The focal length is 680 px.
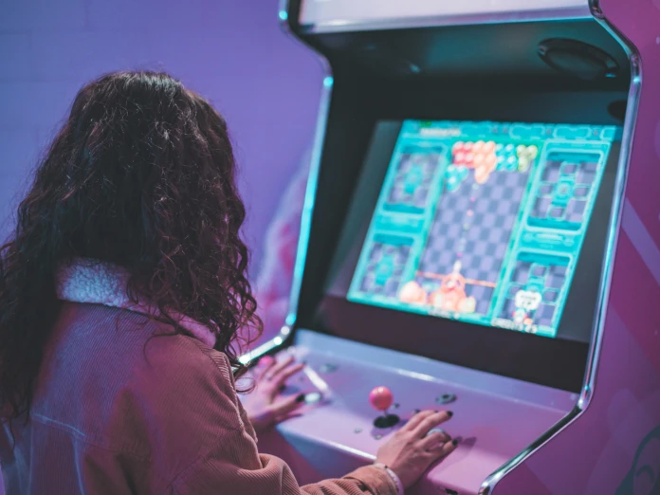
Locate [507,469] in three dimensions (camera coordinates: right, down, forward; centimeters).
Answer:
(28, 35, 107)

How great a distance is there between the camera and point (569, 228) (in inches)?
55.0

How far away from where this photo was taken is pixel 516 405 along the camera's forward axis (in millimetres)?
1327

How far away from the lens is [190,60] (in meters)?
2.19

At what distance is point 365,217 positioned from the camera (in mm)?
1690

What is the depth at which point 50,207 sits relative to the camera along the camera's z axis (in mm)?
988

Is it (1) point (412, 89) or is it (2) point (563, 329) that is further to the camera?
(1) point (412, 89)

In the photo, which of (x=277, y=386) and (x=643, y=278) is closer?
(x=643, y=278)

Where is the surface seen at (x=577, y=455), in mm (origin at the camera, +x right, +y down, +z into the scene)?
(428, 360, 1173)

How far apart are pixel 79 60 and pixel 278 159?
688mm

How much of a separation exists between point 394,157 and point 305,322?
468mm

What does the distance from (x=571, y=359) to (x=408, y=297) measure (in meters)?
0.40

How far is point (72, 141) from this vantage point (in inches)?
40.1

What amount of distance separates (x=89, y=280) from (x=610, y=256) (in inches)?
33.8

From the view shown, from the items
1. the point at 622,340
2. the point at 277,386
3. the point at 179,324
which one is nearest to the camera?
the point at 179,324

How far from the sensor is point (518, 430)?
4.07 feet

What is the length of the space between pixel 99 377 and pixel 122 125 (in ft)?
1.15

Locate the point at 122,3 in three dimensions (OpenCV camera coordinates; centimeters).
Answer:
(-63, -74, 207)

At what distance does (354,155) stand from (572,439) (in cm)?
87

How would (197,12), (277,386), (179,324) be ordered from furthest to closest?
(197,12) → (277,386) → (179,324)

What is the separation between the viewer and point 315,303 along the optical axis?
1.70 metres

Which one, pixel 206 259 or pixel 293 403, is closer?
pixel 206 259

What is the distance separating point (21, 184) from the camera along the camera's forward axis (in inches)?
80.8
